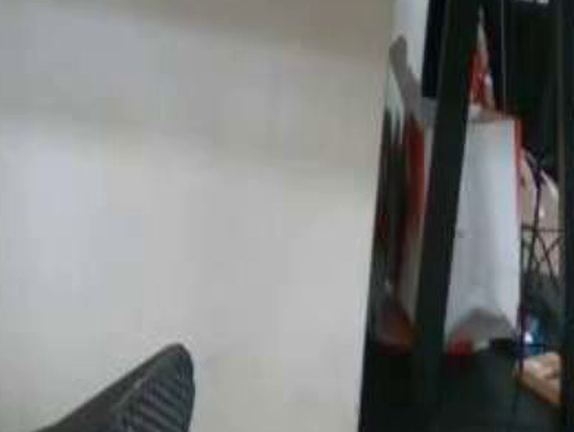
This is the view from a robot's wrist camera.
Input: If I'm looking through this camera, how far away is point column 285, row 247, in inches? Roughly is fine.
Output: 31 in
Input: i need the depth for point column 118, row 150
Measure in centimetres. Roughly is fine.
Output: 80 cm
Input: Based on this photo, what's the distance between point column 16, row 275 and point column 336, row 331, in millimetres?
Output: 350 mm
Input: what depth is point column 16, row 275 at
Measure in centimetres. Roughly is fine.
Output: 84 cm
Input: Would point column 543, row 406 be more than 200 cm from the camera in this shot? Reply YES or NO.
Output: NO
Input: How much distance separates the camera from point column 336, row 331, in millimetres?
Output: 811 mm
